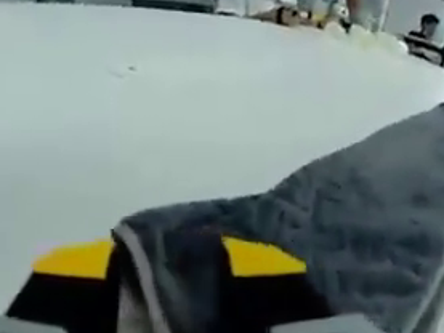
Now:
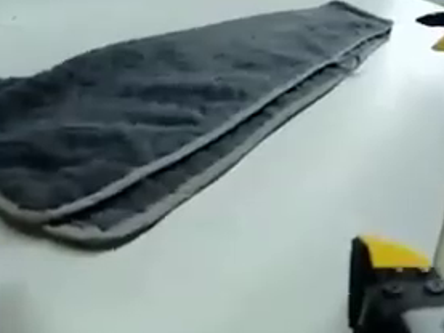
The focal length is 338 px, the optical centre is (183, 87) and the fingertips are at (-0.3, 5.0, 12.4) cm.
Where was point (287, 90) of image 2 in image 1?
out of view
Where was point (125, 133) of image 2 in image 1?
[367, 310]
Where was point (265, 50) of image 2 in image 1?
[427, 177]
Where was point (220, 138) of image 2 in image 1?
[430, 306]
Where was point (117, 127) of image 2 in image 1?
[356, 300]
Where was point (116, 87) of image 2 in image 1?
[329, 234]
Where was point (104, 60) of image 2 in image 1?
[310, 192]
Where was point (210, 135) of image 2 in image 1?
[424, 303]
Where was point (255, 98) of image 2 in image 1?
out of view
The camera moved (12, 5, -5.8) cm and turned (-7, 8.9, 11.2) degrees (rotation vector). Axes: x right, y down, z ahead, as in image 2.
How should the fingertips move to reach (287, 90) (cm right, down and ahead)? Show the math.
Match in image 1: out of view, so can't triangulate
Depth ≈ 28.9 cm
Right of the camera ≈ 9.3 cm
Down from the camera ≈ 0.3 cm
From the fingertips = (right, down, depth) - fingertips = (9.3, 0.3, 28.9) - (-0.3, 5.0, 12.4) = (9.6, -4.7, 16.5) cm
Would closing now pinch that exact spot? no
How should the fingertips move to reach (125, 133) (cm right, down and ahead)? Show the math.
Match in image 1: (367, 310)
Lens distortion: too large to triangulate
Depth ≈ 19.9 cm
Right of the camera = (x - centre x) · depth / focal length = (125 - 183) · 19.9 / 338 = -3.4 cm
Down from the camera = (y - centre y) · depth / focal length = (133 - 87) · 19.9 / 338 = 2.7 cm
From the fingertips = (right, down, depth) - fingertips = (-3.4, 2.7, 19.9) - (-0.3, 5.0, 12.4) = (-3.1, -2.3, 7.5) cm
Would closing now pinch that exact spot? no
